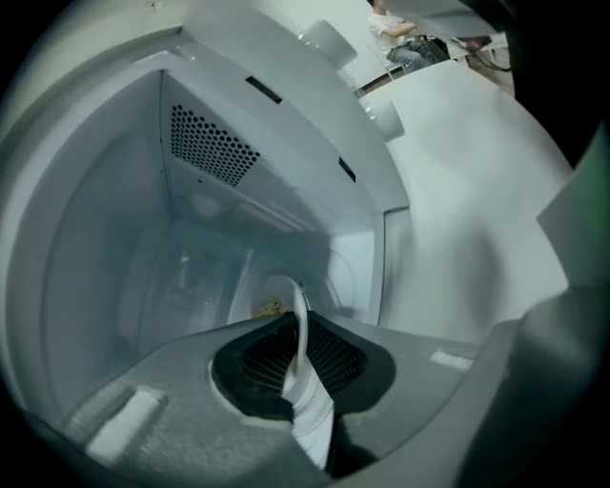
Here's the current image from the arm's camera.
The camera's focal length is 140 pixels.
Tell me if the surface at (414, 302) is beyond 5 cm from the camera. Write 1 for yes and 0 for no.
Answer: 1
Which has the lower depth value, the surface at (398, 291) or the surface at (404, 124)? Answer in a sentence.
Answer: Depth-wise, of the surface at (398, 291) and the surface at (404, 124), the nearer is the surface at (398, 291).
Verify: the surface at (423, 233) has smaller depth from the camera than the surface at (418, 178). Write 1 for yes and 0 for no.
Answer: 1
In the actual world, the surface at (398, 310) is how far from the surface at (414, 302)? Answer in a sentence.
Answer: The surface at (414, 302) lies at a distance from the surface at (398, 310) of about 1.7 cm.
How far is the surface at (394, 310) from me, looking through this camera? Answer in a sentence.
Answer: In this image, the depth of the surface at (394, 310) is roughly 12.4 cm.
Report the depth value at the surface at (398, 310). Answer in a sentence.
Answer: The surface at (398, 310) appears at a camera distance of 12.1 cm.
